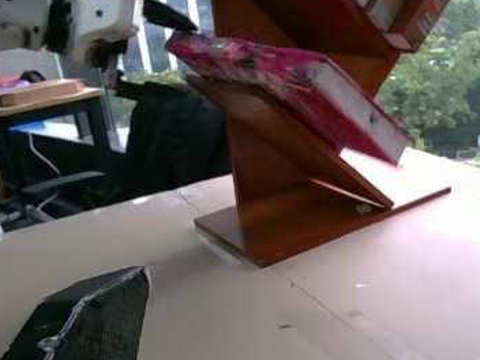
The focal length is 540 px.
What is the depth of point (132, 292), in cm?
9.5
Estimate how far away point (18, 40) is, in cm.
45.9
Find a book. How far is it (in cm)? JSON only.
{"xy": [304, 79], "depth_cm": 38.1}
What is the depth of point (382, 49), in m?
0.528
